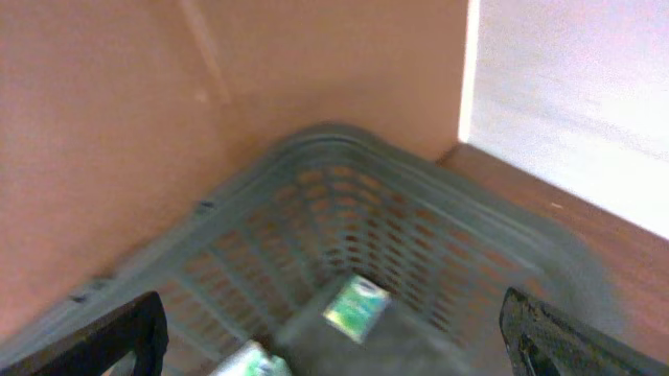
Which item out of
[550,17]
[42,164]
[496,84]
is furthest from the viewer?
[496,84]

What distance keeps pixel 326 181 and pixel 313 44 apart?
0.478ft

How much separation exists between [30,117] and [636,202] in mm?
717

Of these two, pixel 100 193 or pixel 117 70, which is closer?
pixel 117 70

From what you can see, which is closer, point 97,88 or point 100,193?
point 97,88

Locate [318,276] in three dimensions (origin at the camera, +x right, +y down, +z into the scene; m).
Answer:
(-0.026, 0.126, 0.490)

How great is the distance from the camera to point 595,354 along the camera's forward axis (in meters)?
0.062

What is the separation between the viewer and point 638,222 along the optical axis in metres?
0.519

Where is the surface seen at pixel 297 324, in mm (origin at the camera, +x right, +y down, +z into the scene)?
(-54, 187, 468)

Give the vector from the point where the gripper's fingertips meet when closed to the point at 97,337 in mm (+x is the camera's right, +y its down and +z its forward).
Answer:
(-48, -3, -26)

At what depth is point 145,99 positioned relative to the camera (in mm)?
273

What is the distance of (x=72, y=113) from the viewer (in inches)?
9.61

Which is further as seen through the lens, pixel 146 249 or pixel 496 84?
pixel 496 84

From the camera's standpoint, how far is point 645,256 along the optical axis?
1.593 ft

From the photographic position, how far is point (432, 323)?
441 mm

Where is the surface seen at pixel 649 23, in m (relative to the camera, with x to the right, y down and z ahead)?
(0.355, -0.188, 0.382)

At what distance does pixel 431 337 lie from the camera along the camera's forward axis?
439 mm

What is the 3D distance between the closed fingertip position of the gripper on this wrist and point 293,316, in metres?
0.412

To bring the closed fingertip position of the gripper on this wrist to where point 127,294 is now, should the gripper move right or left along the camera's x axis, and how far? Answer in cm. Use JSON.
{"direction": "left", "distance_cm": 15.8}

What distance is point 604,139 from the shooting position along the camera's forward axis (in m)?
0.487

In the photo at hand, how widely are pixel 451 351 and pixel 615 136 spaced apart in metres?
0.378

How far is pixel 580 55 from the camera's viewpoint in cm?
45.1

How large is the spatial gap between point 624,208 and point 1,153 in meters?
0.741

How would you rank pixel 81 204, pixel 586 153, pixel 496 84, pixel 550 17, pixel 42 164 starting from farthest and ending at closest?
pixel 496 84
pixel 586 153
pixel 550 17
pixel 81 204
pixel 42 164

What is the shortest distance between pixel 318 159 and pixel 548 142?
0.433 meters

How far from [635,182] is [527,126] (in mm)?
169

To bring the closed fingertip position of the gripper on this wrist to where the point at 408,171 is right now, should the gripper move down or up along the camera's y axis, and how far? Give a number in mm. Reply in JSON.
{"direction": "up", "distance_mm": 48}
